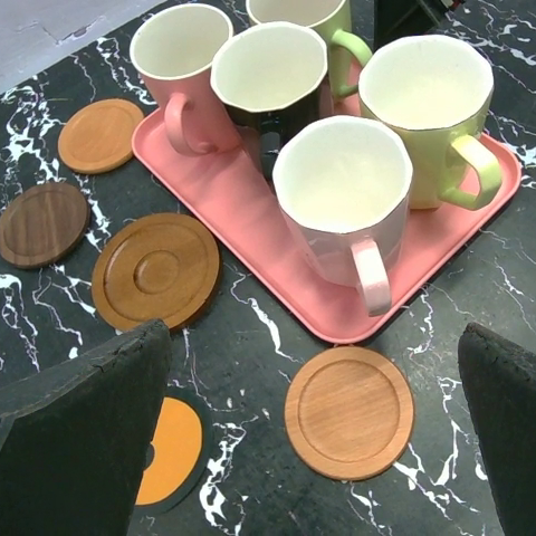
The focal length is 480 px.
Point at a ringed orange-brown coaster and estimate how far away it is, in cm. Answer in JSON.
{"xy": [351, 404], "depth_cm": 33.4}
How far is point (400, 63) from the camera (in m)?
0.317
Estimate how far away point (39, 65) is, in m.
0.540
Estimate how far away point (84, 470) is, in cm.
9.5
